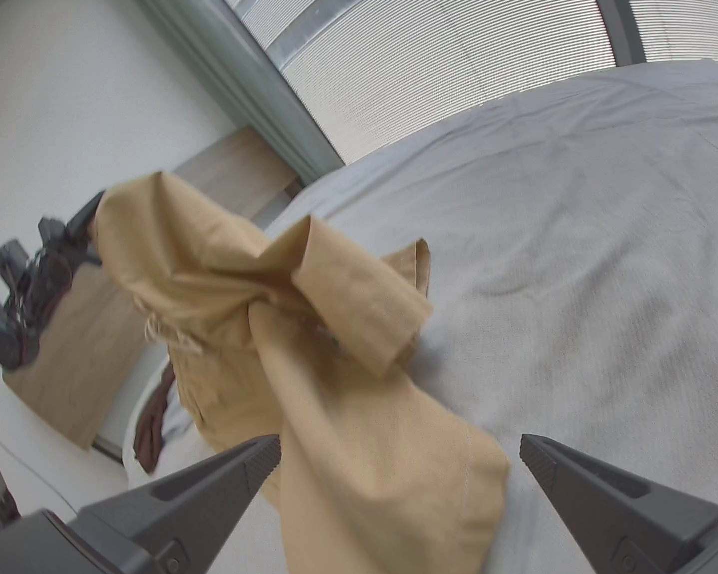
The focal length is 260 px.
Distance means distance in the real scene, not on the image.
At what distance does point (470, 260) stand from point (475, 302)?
0.054 metres

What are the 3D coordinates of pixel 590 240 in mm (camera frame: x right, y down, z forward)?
(179, -41, 154)

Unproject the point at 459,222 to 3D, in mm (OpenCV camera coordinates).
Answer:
(115, -77, 285)

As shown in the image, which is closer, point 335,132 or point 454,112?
point 454,112

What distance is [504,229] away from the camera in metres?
0.227

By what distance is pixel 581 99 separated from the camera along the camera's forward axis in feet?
1.163

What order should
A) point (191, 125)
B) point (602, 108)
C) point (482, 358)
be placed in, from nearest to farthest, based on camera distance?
point (482, 358)
point (602, 108)
point (191, 125)

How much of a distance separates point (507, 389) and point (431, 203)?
0.298 m

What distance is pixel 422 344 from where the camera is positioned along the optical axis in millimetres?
197

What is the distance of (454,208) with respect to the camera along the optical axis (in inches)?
12.36

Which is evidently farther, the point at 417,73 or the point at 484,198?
the point at 417,73

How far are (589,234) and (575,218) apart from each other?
0.027 metres

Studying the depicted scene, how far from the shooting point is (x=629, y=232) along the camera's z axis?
5.19 inches

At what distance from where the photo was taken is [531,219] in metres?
0.212

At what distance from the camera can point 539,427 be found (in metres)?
0.104

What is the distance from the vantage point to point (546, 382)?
0.116 metres

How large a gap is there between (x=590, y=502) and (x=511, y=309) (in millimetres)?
145

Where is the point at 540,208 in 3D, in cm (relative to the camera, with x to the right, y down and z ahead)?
(17.8, -8.3, 21.4)

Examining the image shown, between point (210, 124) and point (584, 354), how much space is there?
1.635 meters

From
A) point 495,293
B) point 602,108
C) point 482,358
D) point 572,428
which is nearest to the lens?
point 572,428

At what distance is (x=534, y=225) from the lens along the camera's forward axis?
20.4 cm

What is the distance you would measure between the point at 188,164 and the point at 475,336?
1292 mm

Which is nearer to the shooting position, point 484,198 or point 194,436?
point 484,198
